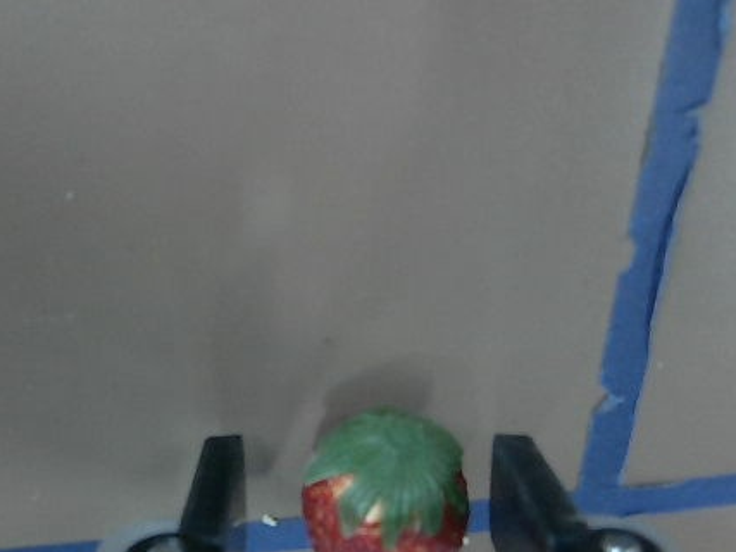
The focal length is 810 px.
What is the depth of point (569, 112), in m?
0.133
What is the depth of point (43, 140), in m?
0.126
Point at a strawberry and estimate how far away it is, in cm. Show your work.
Pixel: (385, 492)
Opposite edges: (306, 478), (467, 515)
Apparent size = √((467 - 306)² + (515 - 478)²) = 165 px
True size ≈ 2.9 cm
Distance = focal length × true size / apparent size = 810 × 2.9 / 165 = 14.2 cm
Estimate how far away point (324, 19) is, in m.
0.122
